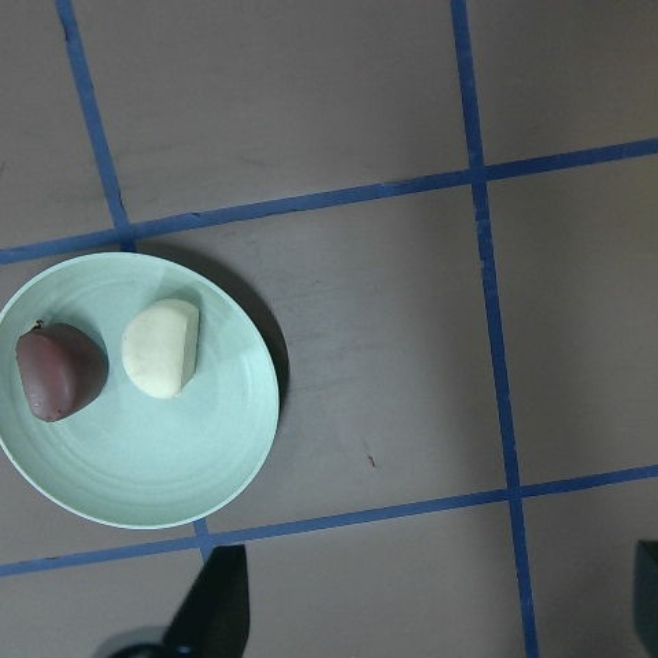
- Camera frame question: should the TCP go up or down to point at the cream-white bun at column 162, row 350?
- up
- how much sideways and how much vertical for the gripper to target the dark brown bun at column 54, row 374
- 9.0 in to the left / 0.1 in up
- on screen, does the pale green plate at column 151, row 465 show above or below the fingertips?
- above
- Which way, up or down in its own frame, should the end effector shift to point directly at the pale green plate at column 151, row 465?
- down
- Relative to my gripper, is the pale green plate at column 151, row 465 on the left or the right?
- left
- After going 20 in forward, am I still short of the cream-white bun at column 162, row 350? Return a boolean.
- false
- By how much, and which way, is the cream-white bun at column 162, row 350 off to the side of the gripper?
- 6.2 in to the left
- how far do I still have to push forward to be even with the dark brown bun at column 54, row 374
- roughly 9.9 in
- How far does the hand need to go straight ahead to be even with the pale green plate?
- roughly 11.8 in
